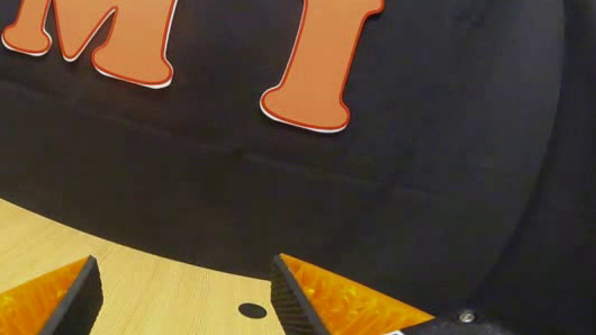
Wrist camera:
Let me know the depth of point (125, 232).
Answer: 608 millimeters, roughly.
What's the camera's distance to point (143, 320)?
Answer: Maybe 443 millimeters.
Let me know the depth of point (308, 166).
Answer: Close to 594 millimeters.
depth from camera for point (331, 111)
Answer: Maybe 568 millimeters.
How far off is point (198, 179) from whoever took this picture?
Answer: 579 millimeters, roughly.
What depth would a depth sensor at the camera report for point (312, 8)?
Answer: 510 millimeters.
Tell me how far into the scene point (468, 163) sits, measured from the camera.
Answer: Roughly 634 millimeters from the viewpoint.
